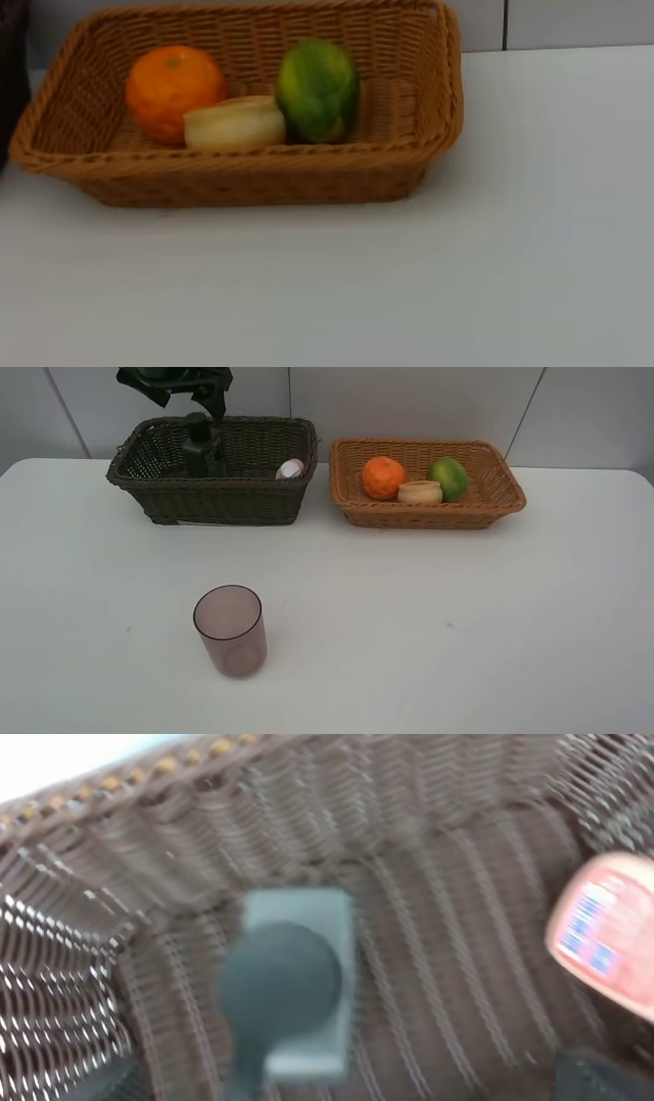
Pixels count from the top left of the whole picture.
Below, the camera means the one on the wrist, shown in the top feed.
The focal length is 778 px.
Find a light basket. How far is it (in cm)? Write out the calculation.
Pixel: (239, 178)
Endpoints: (23, 112), (463, 96)
Size in pixels = √((463 - 23)² + (112 - 96)²) = 440 px
Real size ≈ 30.1 cm
Depth = focal length · real size / size in pixels = 778 · 30.1 / 440 = 53.2 cm
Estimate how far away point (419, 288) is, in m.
0.50
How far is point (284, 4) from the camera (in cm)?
62.6
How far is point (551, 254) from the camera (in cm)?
51.5
